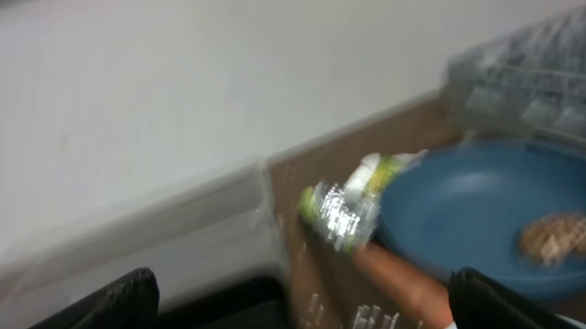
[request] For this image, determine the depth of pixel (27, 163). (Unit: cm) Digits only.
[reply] 54.0
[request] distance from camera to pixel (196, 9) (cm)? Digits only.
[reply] 52.4
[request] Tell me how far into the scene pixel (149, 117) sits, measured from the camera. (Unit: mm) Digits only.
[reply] 561
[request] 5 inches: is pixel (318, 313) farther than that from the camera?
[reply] yep
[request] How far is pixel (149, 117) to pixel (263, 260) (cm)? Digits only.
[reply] 36.8
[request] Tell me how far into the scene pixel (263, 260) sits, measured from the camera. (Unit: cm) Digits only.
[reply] 31.6
